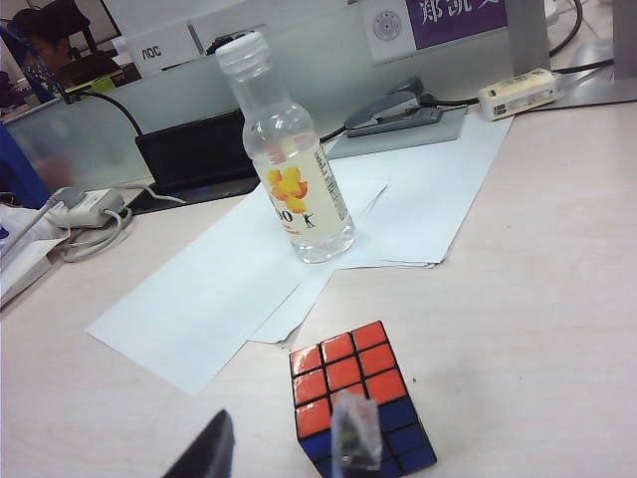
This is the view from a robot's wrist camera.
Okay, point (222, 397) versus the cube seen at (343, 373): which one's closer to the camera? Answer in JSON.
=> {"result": "cube seen at (343, 373)"}
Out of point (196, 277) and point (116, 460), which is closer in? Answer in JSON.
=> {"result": "point (116, 460)"}
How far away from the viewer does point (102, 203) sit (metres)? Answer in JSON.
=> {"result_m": 0.691}
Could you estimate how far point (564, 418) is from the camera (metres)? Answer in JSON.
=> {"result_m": 0.235}
